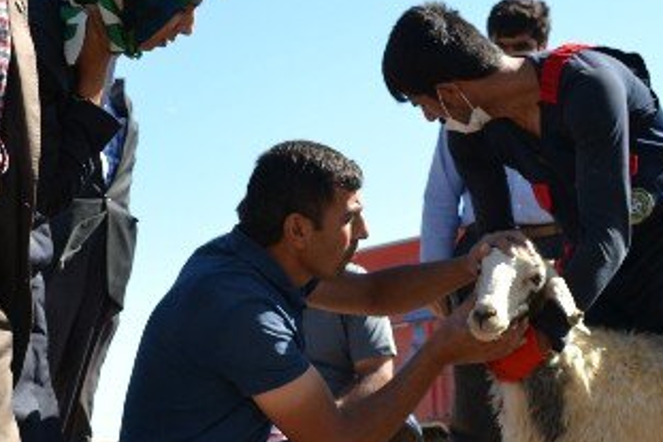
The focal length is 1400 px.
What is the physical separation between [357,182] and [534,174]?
60 centimetres

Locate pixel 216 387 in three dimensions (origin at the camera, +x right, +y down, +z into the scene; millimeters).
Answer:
(-310, 448, 3732)

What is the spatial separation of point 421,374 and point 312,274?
1.96 ft

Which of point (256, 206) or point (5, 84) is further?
point (256, 206)

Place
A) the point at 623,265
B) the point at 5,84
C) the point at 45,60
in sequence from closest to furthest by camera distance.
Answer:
the point at 5,84 < the point at 45,60 < the point at 623,265

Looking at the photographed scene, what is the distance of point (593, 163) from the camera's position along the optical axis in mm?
3760

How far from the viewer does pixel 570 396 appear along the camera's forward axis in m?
3.99

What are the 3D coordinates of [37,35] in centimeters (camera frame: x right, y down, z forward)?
(-75, -47, 354)

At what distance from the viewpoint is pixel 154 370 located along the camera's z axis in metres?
3.82

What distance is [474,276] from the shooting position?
4168 millimetres

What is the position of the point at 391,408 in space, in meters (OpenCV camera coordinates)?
(0.16, 0.49, 3.62)

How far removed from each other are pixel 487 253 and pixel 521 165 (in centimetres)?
46

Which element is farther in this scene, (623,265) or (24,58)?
(623,265)

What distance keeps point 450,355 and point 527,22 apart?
8.54 feet

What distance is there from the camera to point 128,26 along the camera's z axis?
3511 millimetres

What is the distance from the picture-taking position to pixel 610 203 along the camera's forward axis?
3709 mm

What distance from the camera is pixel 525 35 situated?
5885 millimetres

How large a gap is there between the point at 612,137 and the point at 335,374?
282 cm

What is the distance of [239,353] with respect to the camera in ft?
11.9

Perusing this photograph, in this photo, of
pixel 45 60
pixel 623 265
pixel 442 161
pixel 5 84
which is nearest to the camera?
pixel 5 84

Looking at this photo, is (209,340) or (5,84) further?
(209,340)

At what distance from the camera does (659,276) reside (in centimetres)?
402

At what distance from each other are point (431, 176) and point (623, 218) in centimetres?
254
